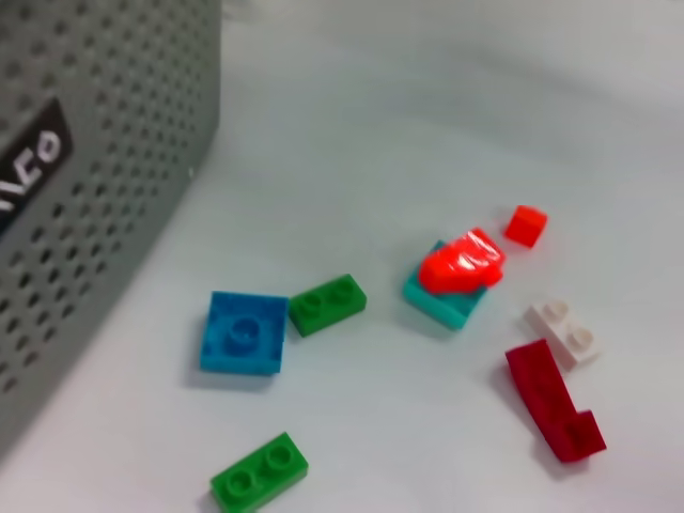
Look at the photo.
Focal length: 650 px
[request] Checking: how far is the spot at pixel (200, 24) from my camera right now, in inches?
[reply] 10.3 inches
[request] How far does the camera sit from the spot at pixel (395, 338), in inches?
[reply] 10.9 inches
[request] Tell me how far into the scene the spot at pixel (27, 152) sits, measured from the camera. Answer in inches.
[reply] 6.9 inches
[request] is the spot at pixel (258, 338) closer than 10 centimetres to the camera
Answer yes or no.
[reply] No
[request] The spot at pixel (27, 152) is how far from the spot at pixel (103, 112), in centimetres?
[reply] 3.6 centimetres
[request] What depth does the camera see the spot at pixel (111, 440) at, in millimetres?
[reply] 237 millimetres
